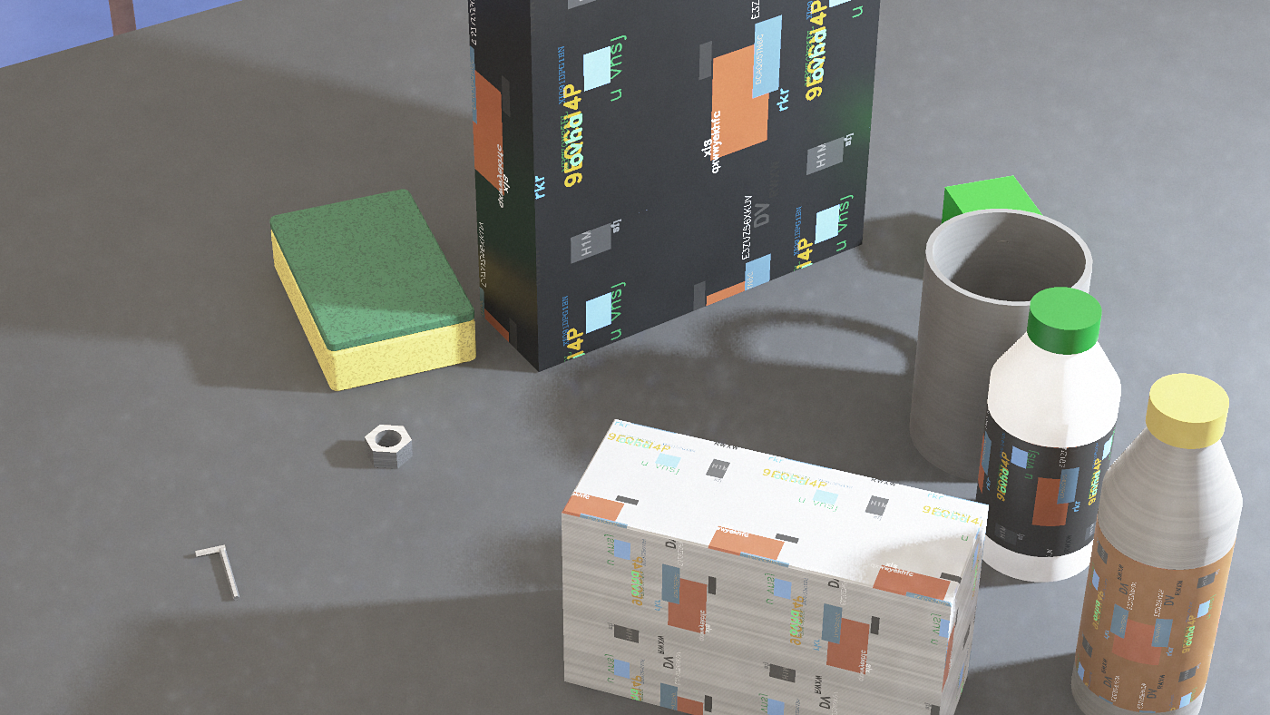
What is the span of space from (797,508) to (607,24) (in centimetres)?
25.7

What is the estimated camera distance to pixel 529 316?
121.5cm

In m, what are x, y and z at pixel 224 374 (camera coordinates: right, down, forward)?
(-0.200, 0.008, 1.227)

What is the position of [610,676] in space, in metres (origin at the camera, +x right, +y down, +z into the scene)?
(-0.010, 0.133, 1.052)

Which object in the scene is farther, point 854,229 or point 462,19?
point 462,19

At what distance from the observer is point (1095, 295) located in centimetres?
128.1

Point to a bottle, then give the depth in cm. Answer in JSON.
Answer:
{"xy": [1159, 559], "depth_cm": 98.0}

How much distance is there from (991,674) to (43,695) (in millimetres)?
400

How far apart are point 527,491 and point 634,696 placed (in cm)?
14.2

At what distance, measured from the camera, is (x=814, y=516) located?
3.289 ft

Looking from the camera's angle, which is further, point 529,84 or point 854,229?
point 854,229

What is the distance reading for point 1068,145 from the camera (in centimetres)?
139.0

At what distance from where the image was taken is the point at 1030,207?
4.187 feet

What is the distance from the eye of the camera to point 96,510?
1148 mm

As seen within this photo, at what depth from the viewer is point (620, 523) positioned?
39.33 inches

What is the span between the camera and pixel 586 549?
1.01 meters

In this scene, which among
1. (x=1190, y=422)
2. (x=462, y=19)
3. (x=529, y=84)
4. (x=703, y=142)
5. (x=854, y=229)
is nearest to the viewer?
(x=1190, y=422)

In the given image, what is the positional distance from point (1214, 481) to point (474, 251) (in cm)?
46.8
